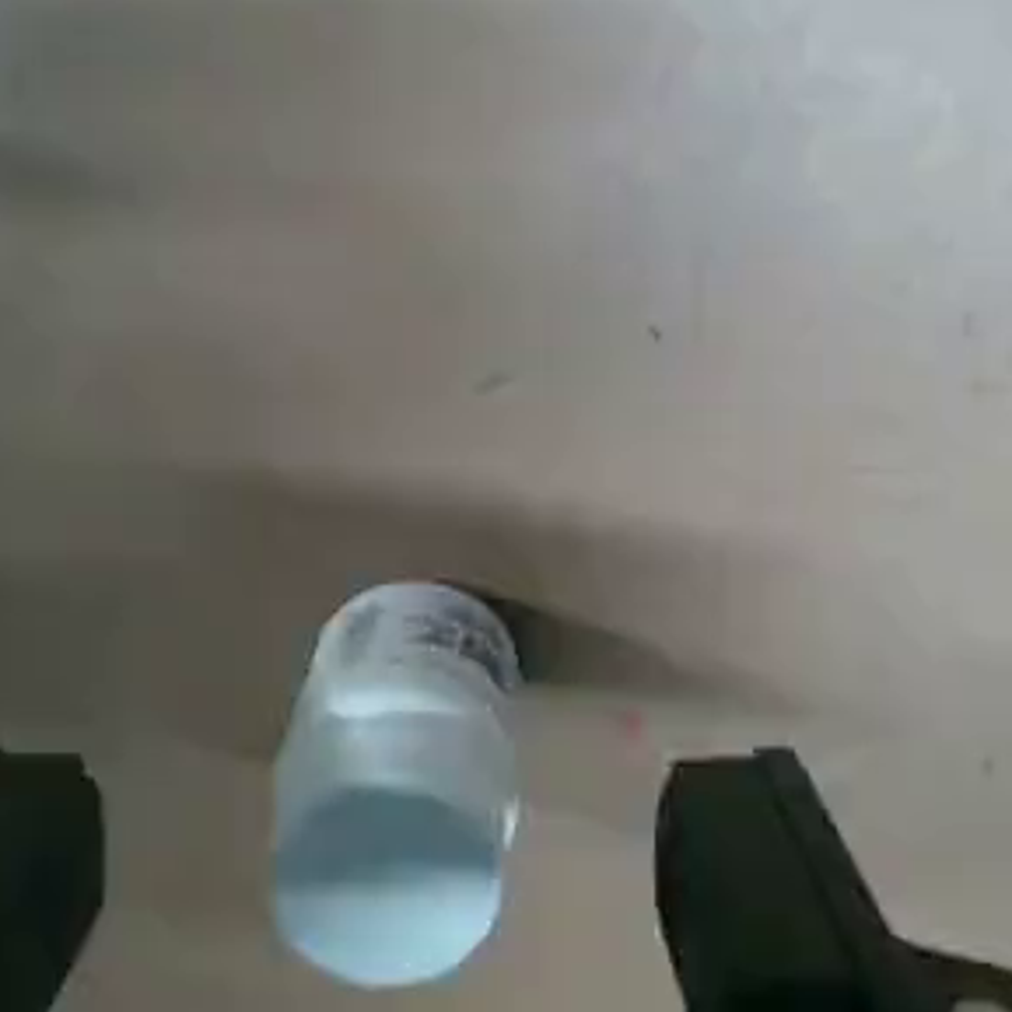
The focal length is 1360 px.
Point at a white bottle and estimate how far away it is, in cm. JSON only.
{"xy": [393, 782], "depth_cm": 16.2}
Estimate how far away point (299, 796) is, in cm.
16.6
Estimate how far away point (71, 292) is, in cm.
20.6
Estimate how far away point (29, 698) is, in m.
0.222
